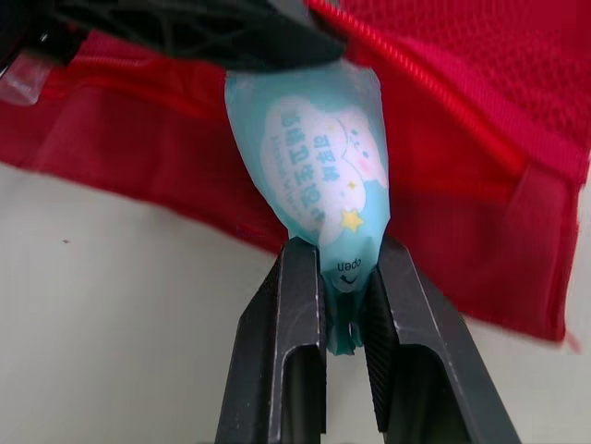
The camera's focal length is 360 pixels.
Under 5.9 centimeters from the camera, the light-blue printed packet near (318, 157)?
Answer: No
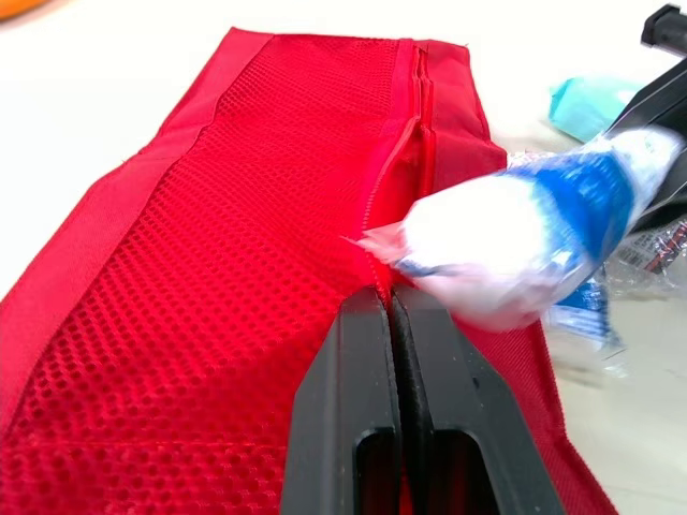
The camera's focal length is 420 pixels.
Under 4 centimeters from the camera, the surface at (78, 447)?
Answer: No
